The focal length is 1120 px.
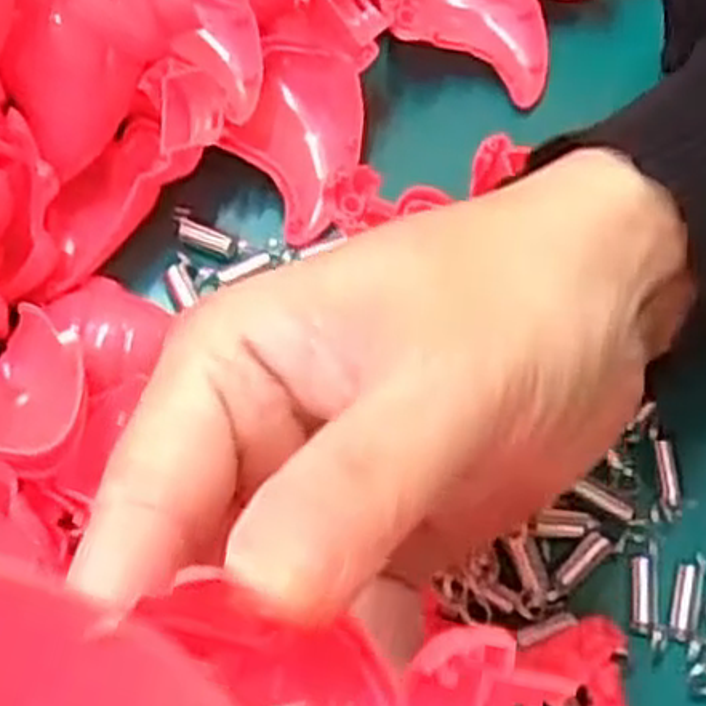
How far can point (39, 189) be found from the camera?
29.2cm

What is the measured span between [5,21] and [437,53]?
0.439 feet

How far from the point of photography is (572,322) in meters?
0.200

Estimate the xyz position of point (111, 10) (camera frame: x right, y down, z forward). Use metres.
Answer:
(-0.064, -0.091, 0.290)

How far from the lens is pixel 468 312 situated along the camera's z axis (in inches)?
7.50

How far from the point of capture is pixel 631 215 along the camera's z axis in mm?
224

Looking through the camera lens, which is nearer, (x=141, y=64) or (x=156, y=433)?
(x=156, y=433)

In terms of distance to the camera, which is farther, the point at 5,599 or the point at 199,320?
the point at 199,320

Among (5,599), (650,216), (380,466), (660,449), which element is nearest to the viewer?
(5,599)

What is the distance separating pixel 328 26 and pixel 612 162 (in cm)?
12.7

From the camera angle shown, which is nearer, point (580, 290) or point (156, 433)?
point (156, 433)

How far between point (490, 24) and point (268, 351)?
0.201 metres

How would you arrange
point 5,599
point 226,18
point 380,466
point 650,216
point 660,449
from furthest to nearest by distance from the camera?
point 226,18 → point 660,449 → point 650,216 → point 380,466 → point 5,599

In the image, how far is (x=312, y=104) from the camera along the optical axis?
0.335 meters

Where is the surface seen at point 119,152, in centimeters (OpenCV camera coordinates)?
(-7.0, -6.0, 32.9)

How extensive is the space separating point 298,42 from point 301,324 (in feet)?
0.531

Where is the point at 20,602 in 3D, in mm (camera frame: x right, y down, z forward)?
(-38, 28, 129)

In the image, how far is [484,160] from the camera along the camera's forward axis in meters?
0.315

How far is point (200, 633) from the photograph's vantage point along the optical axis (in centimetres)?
15.7

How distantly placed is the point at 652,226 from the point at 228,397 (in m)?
0.093

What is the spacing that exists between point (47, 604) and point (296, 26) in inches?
9.41

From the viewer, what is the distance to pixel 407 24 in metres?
0.338

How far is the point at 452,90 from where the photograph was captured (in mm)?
352
